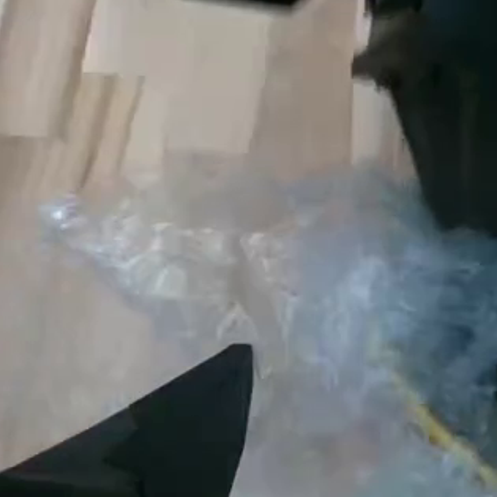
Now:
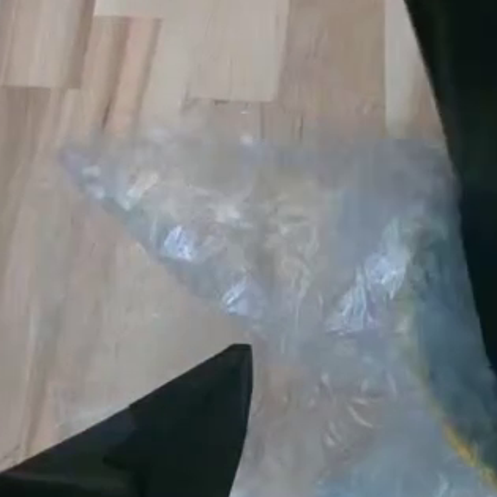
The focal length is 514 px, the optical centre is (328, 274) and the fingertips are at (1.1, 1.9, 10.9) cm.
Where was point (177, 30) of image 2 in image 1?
[161, 89]
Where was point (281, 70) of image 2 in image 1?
[255, 125]
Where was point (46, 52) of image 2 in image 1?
[36, 102]
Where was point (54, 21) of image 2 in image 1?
[44, 73]
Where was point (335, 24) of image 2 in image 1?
[304, 86]
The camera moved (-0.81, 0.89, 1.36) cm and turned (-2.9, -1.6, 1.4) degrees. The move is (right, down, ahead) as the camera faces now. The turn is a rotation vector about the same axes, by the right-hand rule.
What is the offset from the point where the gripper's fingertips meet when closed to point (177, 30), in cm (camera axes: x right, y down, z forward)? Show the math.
Same point in image 1: (161, 89)
Lens distortion: small
Without the rotation = (161, 89) rotated by (2.9, 1.6, -1.4) degrees = (169, 65)
Shift in y = 65 - 30 = 35 px
Pixels from centre = 65 - 274 = -209 px
Depth = (focal length * move down - pixels from centre * move ahead) / shift = (514 * 0.89 - (-209) * 1.36) / 35 = (457.46 - (-284.24)) / 35 = 741.7 / 35 = 21.2 cm
Right of the camera = (x - centre x) * depth / focal length = (177 - 328) * 21.2 / 514 = -6.2 cm
Down from the camera = (y - centre y) * depth / focal length = (30 - 274) * 21.2 / 514 = -10.1 cm
Offset = (right, down, depth) - fingertips = (-6.2, -10.1, 21.2) - (1.1, 1.9, 10.9) = (-7.3, -12.0, 10.3) cm
Between the fingers? no
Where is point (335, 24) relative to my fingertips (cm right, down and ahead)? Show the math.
Same point in image 1: (304, 86)
Lens distortion: small
Without the rotation = (304, 86) rotated by (2.9, 1.6, -1.4) degrees = (313, 57)
Shift in y = 57 - 24 = 33 px
Pixels from centre = 57 - 274 = -217 px
Depth = (focal length * move down - pixels from centre * move ahead) / shift = (514 * 0.89 - (-217) * 1.36) / 33 = (457.46 - (-295.12)) / 33 = 752.58 / 33 = 22.8 cm
Right of the camera = (x - centre x) * depth / focal length = (335 - 328) * 22.8 / 514 = 0.3 cm
Down from the camera = (y - centre y) * depth / focal length = (24 - 274) * 22.8 / 514 = -11.1 cm
Offset = (right, down, depth) - fingertips = (0.3, -11.1, 22.8) - (1.1, 1.9, 10.9) = (-0.8, -13.0, 11.9) cm
Between the fingers? no
